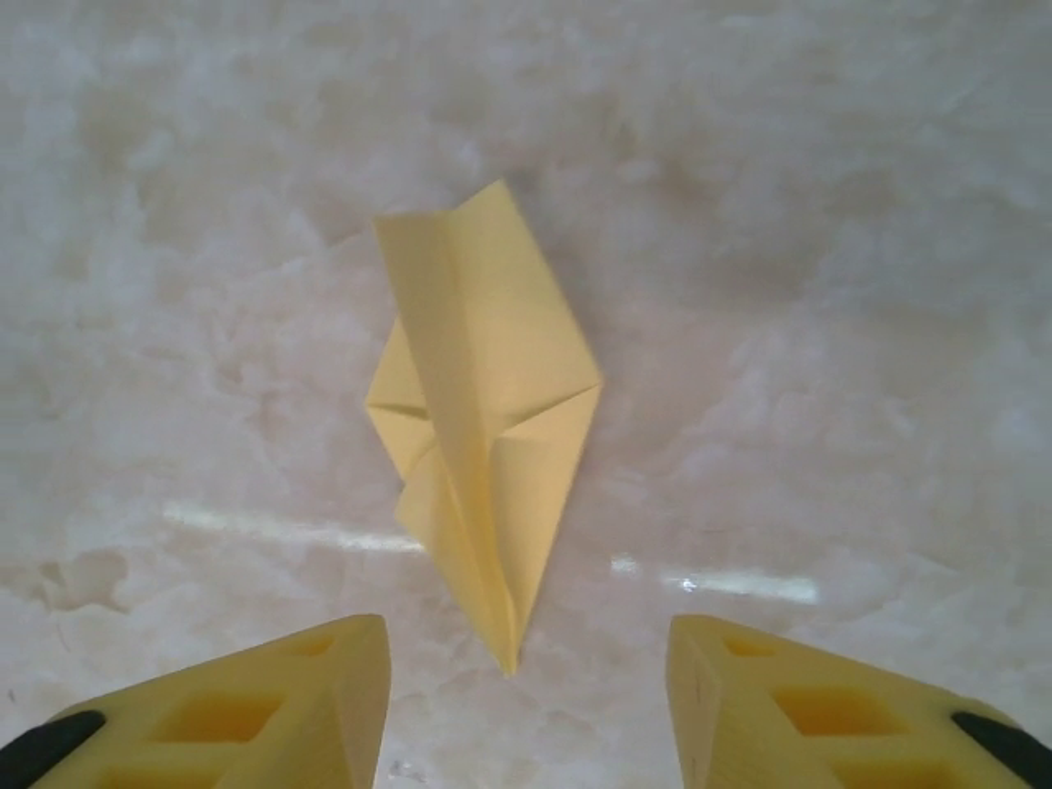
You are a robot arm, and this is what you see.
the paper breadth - 9.1 cm
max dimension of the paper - 17.1 cm
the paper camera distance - 28.2 cm
